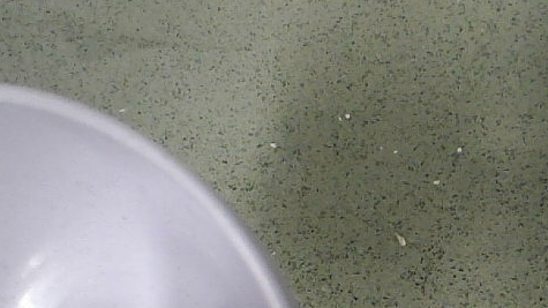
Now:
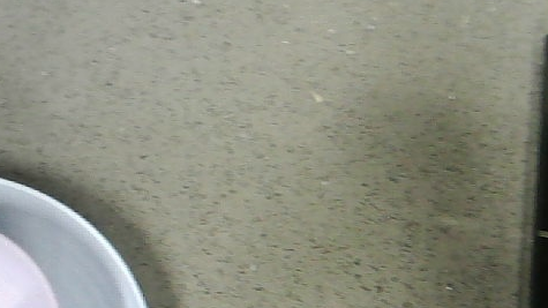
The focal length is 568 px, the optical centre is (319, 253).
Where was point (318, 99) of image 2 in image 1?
[405, 242]
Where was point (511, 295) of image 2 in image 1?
out of view
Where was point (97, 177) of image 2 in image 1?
out of view
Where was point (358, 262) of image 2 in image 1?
out of view
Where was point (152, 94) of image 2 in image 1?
hidden
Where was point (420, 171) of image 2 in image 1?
out of view
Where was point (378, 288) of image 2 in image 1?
out of view
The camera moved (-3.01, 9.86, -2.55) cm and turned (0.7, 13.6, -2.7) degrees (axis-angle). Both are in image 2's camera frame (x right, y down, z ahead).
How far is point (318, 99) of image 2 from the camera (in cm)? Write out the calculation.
Same point in image 1: (405, 242)
Lens distortion: small
Without the rotation = (405, 242) rotated by (-0.7, -13.6, 2.7) degrees = (270, 250)
Disparity in y = 250 − 99 = 151 px
Pixels from centre = 250 − 253 = -3 px
Depth = (focal length × move down − pixels from centre × move ahead) ÷ disparity = (568 × 9.86 − (-3) × (-2.55)) ÷ 151 = (5600.48 − 7.65) ÷ 151 = 5592.83 ÷ 151 = 37.0 cm
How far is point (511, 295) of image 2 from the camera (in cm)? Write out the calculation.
Same point in image 1: out of view, so can't triangulate
Depth by eye ≈ 34.9 cm
